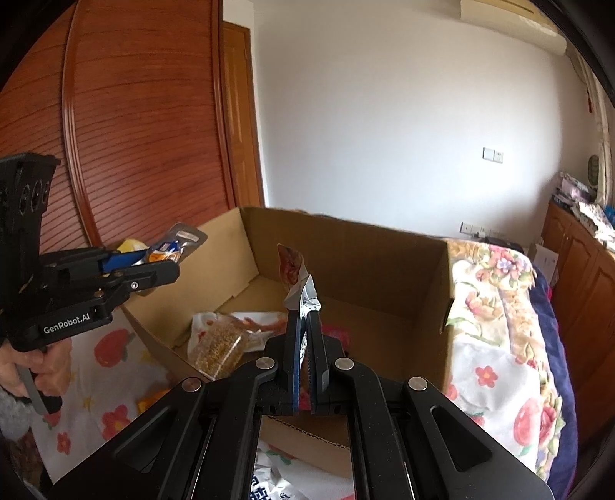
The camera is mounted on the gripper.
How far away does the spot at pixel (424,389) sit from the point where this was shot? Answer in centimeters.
6.1 centimeters
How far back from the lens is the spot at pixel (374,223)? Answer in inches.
75.0 inches
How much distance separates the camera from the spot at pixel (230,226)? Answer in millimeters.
350 millimeters
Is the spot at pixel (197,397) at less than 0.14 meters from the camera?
Yes
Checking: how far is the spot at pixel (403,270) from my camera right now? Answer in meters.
0.273 meters
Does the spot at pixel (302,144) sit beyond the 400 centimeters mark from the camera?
No
